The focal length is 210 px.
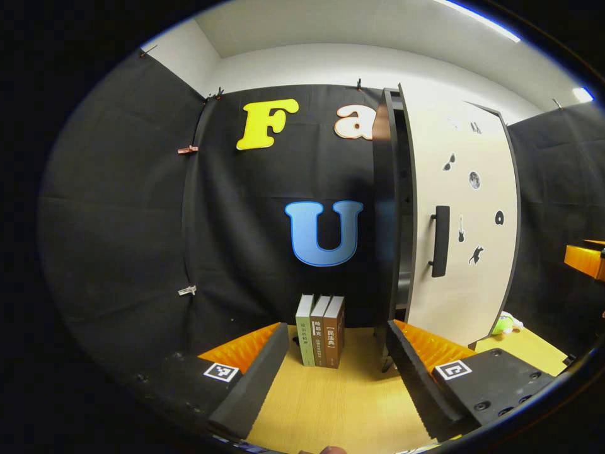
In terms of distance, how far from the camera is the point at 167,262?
2.317 feet

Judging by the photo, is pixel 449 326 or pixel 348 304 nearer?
pixel 449 326

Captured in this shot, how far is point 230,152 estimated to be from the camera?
0.854 meters

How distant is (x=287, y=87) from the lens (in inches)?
32.61

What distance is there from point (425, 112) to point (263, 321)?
1103mm

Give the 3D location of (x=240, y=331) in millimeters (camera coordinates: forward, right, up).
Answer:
(871, -342, -600)

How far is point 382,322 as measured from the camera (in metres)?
0.482

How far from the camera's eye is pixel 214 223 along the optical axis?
2.810 ft

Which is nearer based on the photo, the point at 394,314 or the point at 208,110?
the point at 394,314

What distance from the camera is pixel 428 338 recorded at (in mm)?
94

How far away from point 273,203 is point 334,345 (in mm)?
668

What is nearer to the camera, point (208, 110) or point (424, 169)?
point (424, 169)

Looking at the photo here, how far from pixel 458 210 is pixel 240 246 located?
815 millimetres

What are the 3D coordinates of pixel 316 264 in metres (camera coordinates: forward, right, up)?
(0.868, 0.057, -0.187)

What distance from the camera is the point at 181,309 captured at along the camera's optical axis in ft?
2.380

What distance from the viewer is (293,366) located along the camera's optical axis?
1.817 ft

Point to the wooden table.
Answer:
(343, 403)

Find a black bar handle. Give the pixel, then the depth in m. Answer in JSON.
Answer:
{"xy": [439, 241], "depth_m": 0.315}

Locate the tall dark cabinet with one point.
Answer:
(386, 208)

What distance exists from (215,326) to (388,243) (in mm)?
953
